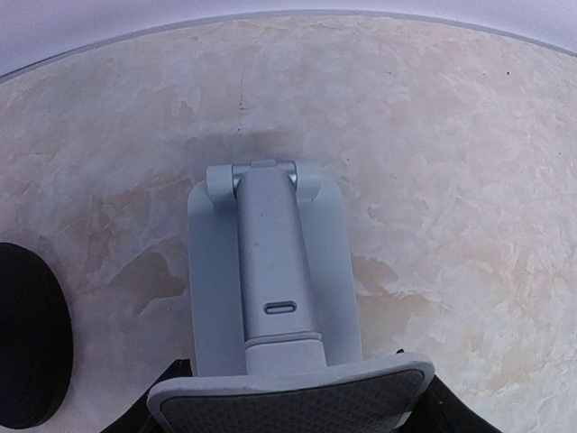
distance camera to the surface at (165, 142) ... 17 centimetres.
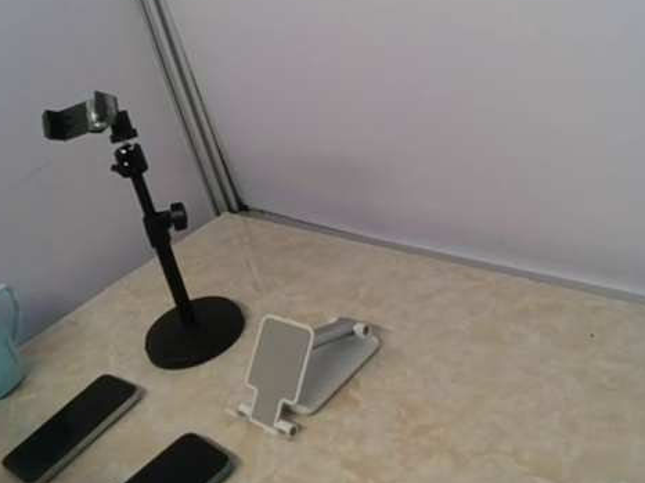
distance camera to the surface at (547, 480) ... 47 centimetres.
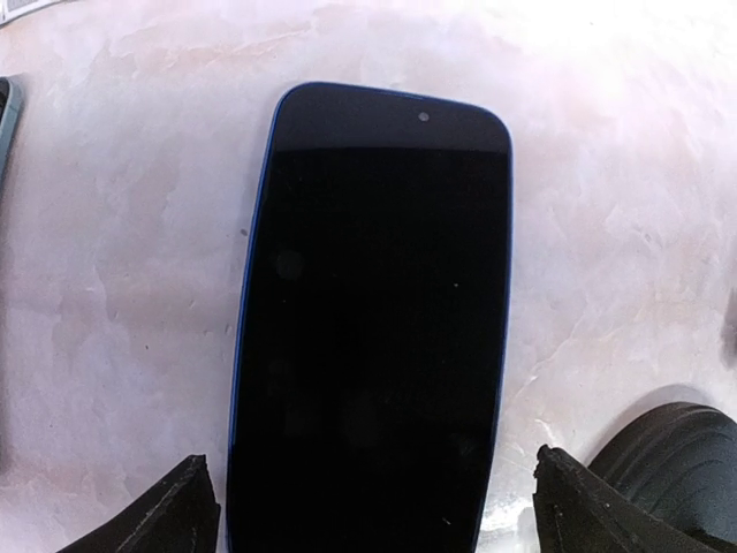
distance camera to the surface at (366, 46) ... 12 centimetres.
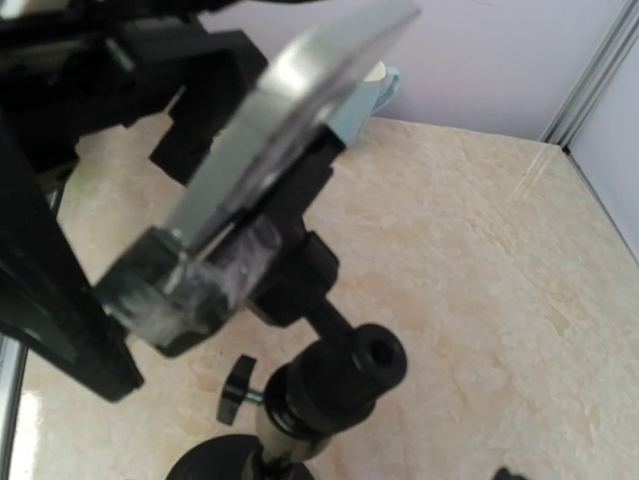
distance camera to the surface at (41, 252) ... 11 centimetres.
